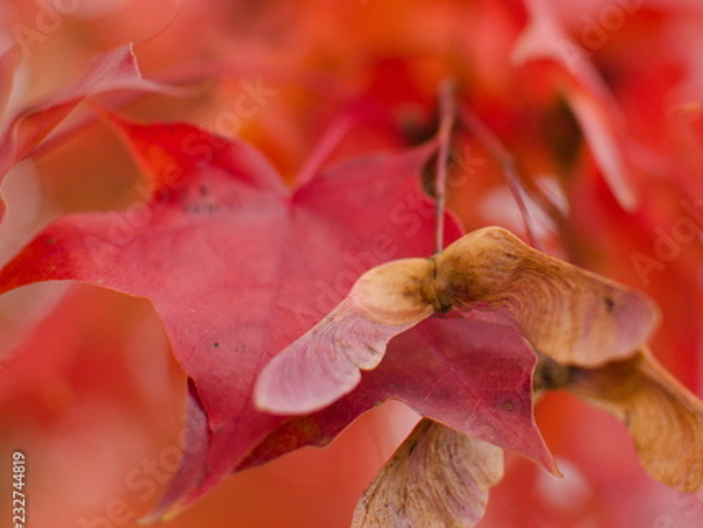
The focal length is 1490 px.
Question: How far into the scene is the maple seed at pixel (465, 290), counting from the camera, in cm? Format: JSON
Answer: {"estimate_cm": 14.7}

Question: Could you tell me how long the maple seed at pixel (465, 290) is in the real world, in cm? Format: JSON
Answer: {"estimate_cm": 3.8}

